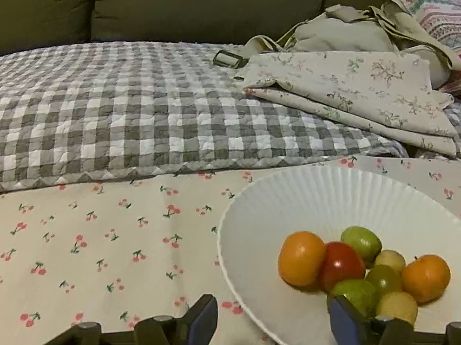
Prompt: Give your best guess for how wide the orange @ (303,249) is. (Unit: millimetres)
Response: 28 mm

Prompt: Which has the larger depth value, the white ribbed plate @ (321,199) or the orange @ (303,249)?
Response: The white ribbed plate

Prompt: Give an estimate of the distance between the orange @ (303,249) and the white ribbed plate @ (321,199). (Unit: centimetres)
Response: 9.1 cm

